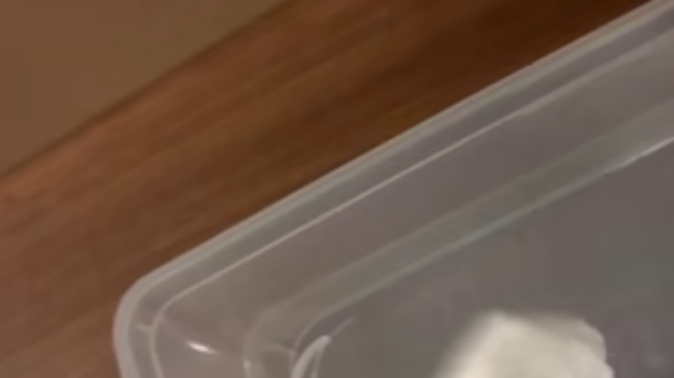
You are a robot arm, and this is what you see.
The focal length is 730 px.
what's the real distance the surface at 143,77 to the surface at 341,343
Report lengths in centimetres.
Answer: 18.1
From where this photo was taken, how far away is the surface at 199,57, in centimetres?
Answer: 40.5
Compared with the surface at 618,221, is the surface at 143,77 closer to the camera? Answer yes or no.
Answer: No
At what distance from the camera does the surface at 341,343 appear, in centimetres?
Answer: 32.4
